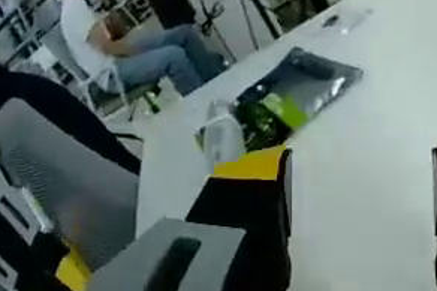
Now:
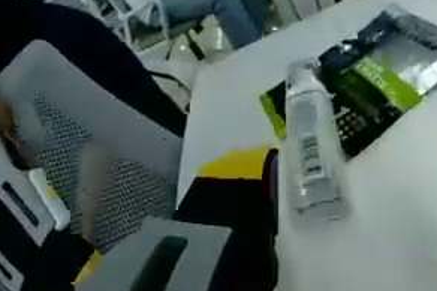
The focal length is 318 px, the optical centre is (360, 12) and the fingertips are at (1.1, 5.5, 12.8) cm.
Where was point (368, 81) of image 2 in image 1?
[271, 111]
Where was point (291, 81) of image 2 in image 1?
[210, 116]
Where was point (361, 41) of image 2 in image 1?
[269, 80]
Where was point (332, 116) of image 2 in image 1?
[242, 142]
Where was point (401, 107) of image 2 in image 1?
[293, 128]
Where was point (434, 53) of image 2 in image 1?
[323, 83]
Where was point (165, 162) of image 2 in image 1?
[126, 197]
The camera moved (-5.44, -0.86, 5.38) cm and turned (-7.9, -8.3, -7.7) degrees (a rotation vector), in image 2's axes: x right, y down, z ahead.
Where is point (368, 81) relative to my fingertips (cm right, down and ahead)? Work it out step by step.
Match in image 1: (271, 111)
Lens distortion: too large to triangulate
Depth ≈ 23.2 cm
Right of the camera ≈ 0.7 cm
Down from the camera ≈ 5.2 cm
From the fingertips = (right, down, depth) - fingertips = (0.7, 5.2, 23.2) - (1.1, 5.5, 12.8) = (-0.4, -0.3, 10.4) cm
Between the fingers? no
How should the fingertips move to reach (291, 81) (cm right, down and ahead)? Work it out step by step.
Match in image 1: (210, 116)
Lens distortion: too large to triangulate
Depth ≈ 22.0 cm
Right of the camera ≈ -4.9 cm
Down from the camera ≈ 5.0 cm
From the fingertips = (right, down, depth) - fingertips = (-4.9, 5.0, 22.0) - (1.1, 5.5, 12.8) = (-6.0, -0.5, 9.2) cm
Between the fingers? no
